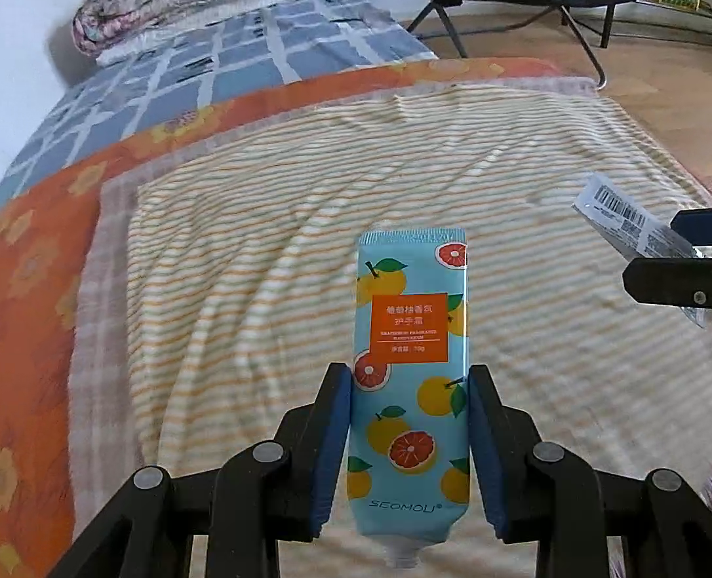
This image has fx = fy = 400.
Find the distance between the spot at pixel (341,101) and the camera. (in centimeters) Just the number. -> 42.4
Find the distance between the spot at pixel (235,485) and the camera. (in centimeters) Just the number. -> 7.0
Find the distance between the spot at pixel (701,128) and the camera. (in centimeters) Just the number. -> 86.5
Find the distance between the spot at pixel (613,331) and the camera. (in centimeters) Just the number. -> 23.5
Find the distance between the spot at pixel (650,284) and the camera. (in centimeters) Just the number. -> 12.6
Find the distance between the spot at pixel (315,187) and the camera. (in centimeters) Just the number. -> 34.6
